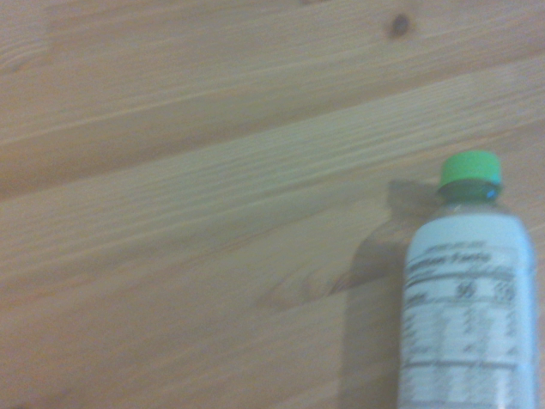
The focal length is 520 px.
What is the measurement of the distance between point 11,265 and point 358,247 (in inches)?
7.43

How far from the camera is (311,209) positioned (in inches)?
11.91

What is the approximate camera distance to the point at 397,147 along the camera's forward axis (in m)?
0.322

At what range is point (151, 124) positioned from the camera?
317 millimetres

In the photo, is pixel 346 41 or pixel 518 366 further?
pixel 346 41

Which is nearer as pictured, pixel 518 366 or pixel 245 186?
pixel 518 366

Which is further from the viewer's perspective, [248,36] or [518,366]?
[248,36]

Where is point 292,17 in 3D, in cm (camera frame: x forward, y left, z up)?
(36.1, -1.4, 12.9)

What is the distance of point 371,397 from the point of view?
0.267 meters

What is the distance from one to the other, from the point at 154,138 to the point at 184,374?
13.7 cm

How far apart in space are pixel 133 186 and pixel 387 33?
20.1 centimetres

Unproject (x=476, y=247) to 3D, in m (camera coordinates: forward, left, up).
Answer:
(0.240, -0.093, -0.019)

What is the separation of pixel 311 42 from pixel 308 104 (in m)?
0.051

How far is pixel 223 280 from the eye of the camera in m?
0.284

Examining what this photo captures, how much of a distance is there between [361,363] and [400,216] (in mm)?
86

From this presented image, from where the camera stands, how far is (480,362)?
22.0cm

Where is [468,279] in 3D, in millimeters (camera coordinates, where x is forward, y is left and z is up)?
(235, -88, -34)

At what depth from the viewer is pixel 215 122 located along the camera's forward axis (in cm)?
32.0

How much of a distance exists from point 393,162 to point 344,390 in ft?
0.445

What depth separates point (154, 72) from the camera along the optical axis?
332 millimetres

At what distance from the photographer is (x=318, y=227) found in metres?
0.299
